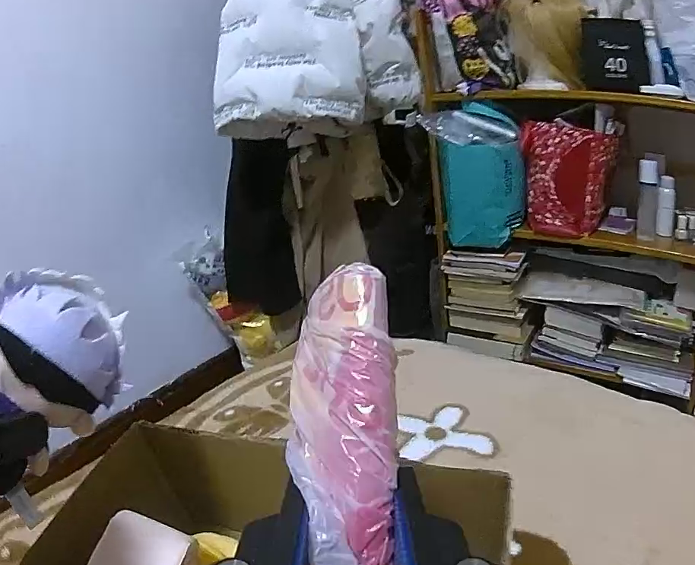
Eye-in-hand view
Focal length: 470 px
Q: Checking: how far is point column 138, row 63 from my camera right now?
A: 1071 millimeters
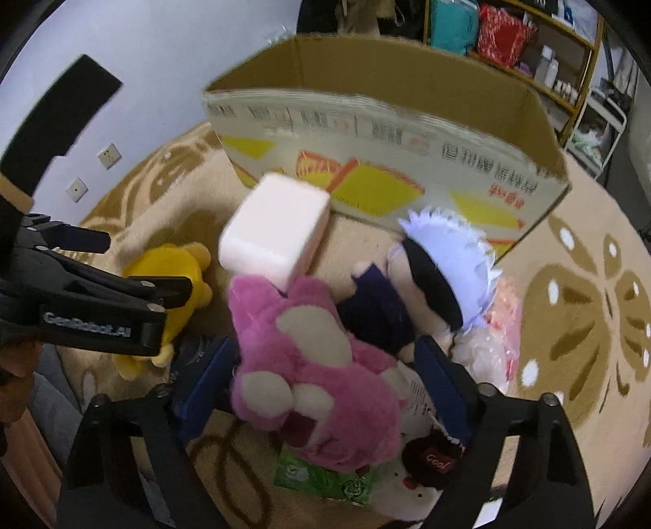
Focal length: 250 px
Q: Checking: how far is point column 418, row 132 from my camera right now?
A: 102 millimeters
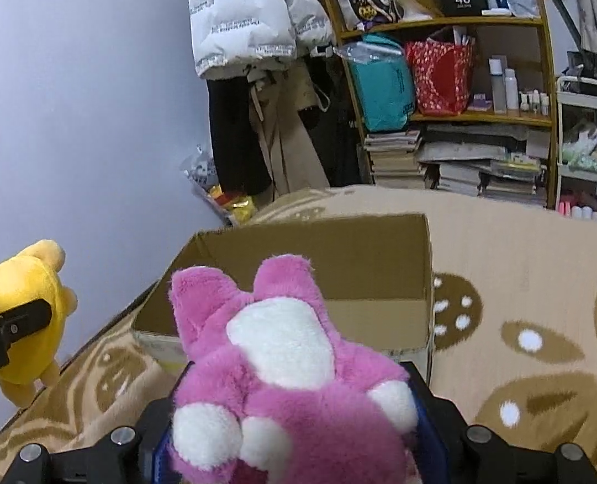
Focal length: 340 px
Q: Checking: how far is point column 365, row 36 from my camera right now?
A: 967 millimeters
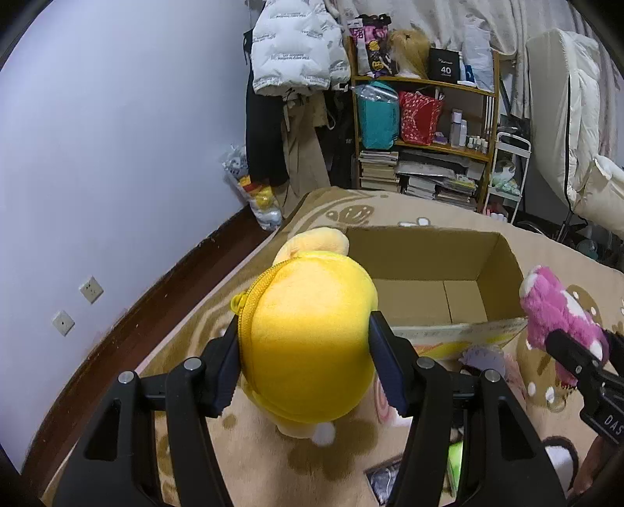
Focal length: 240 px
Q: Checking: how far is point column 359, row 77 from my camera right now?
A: 862 millimeters
